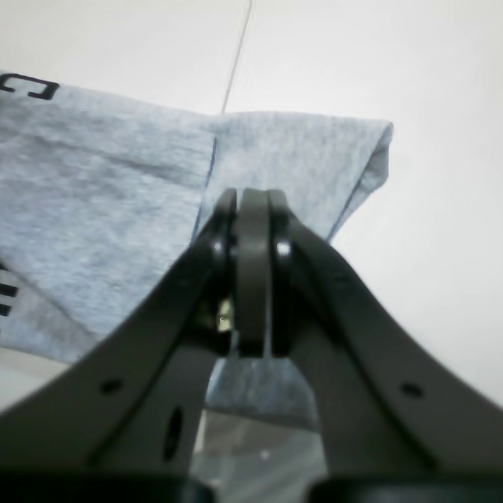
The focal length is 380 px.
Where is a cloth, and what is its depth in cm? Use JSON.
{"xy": [15, 189], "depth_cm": 22.3}
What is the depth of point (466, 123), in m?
0.23
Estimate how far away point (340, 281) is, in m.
0.08
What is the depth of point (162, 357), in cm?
6.3
